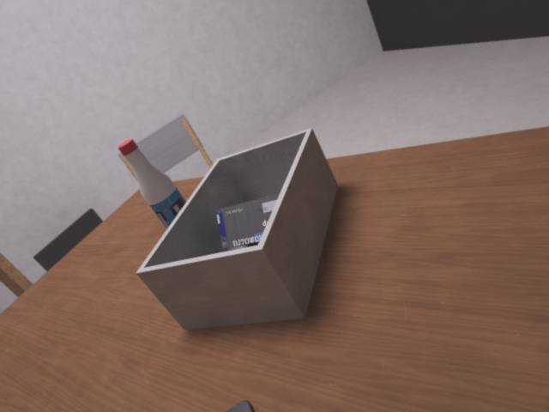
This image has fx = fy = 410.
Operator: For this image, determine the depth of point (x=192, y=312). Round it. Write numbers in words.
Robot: Fifty-seven centimetres
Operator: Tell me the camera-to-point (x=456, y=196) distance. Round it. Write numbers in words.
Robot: Fifty-six centimetres
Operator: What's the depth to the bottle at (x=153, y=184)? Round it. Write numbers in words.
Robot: Seventy-three centimetres
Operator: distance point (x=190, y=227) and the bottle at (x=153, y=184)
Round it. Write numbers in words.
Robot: Thirteen centimetres
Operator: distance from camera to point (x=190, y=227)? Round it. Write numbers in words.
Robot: Sixty-five centimetres
